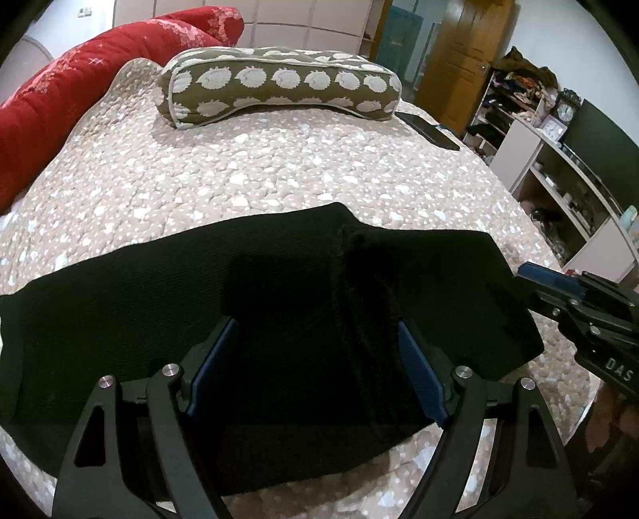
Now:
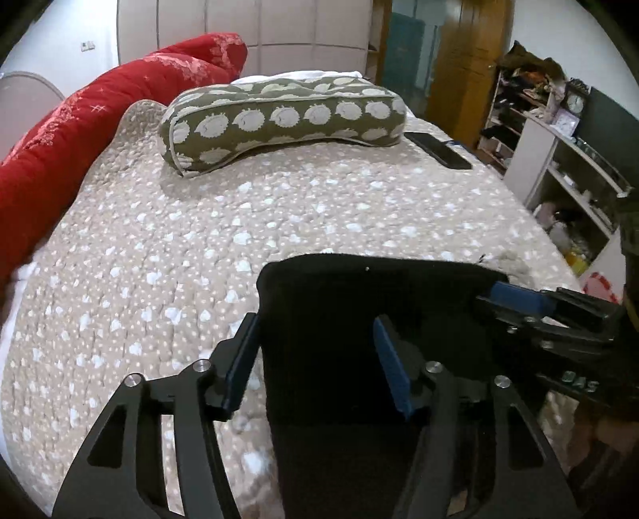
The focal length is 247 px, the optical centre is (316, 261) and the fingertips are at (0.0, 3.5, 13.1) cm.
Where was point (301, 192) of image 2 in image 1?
[297, 146]
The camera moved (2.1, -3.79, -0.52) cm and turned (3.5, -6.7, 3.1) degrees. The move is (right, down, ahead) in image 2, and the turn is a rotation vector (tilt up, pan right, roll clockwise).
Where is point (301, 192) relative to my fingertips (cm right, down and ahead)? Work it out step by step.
Match in image 1: (297, 146)
Lens distortion: too large to triangulate
Depth by eye: about 28.8 cm
Right of the camera: about -1.8 cm
Down from the camera: about -8.4 cm
Offset = (right, down, depth) - fingertips = (-1.8, -8.4, 28.8) - (0.0, 3.5, 13.1) = (-1.8, -11.9, 15.7) cm
If I closed now, would that point be between the fingertips? no
